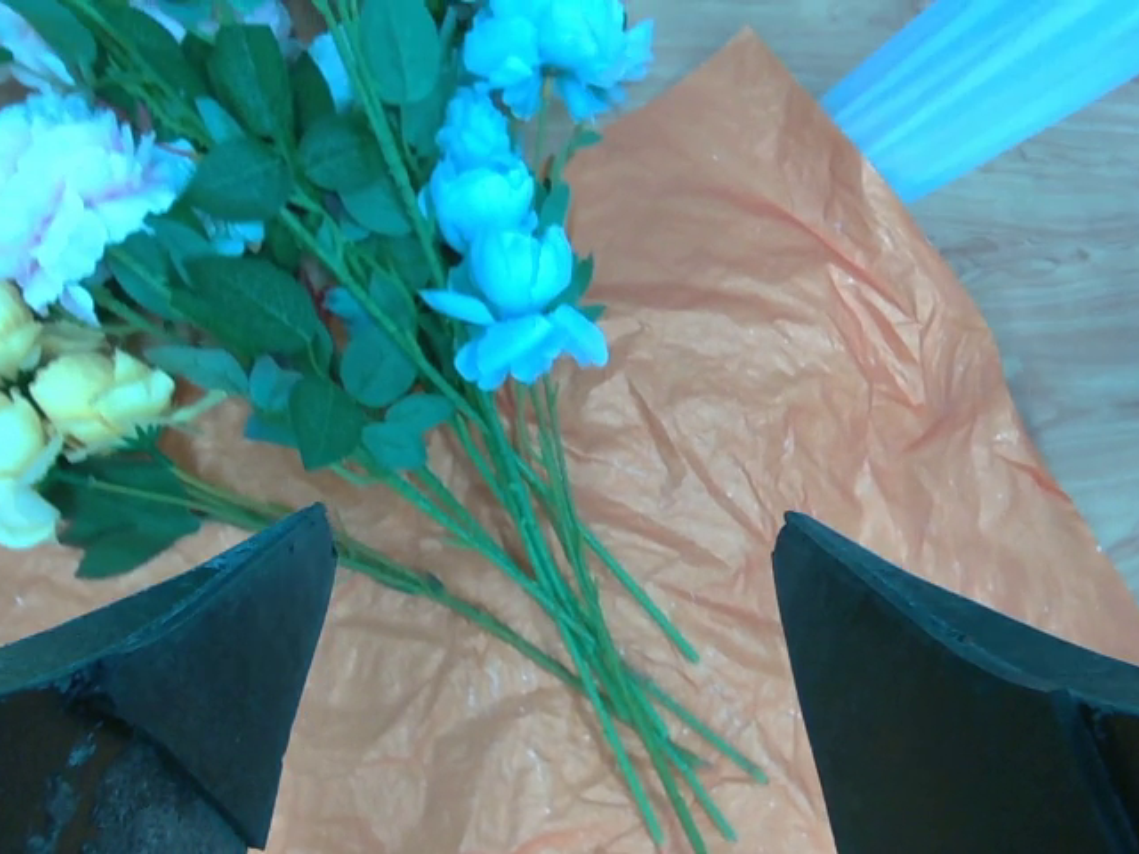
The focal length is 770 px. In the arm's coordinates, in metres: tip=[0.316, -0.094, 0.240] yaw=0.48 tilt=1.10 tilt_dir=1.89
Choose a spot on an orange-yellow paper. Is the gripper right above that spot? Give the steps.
Orange-yellow paper: pixel (799, 392)
Where the gripper would land: (410, 554)
Offset right in the image ≈ 0.205 m
Offset up in the image ≈ 0.091 m
Image right, in the arm's axes = (cos(yaw), sin(yaw)) = (cos(0.48), sin(0.48)) = (0.887, 0.462)
Image up, in the arm's axes = (-sin(yaw), cos(yaw)) = (-0.462, 0.887)
Move = offset right × image right + offset up × image up = 0.205 × (0.887, 0.462) + 0.091 × (-0.462, 0.887) = (0.140, 0.175) m
Goal = tip + move = (0.316, -0.094) + (0.140, 0.175) = (0.456, 0.081) m
Length of the move = √(0.140² + 0.175²) = 0.224 m
Lined up (within 0.02 m)? 0.224 ≥ 0.02, so no
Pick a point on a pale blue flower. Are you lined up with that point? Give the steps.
Pale blue flower: pixel (481, 200)
Where the gripper would land: (410, 554)
Offset right in the image ≈ 0.012 m
Offset up in the image ≈ 0.140 m
Image right, in the arm's axes = (cos(yaw), sin(yaw)) = (cos(0.48), sin(0.48)) = (0.887, 0.462)
Image up, in the arm's axes = (-sin(yaw), cos(yaw)) = (-0.462, 0.887)
Move = offset right × image right + offset up × image up = 0.012 × (0.887, 0.462) + 0.140 × (-0.462, 0.887) = (-0.054, 0.130) m
Goal = tip + move = (0.316, -0.094) + (-0.054, 0.130) = (0.262, 0.036) m
Length of the move = √((-0.054)² + 0.130²) = 0.141 m
Lined up (within 0.02 m)? 0.141 ≥ 0.02, so no
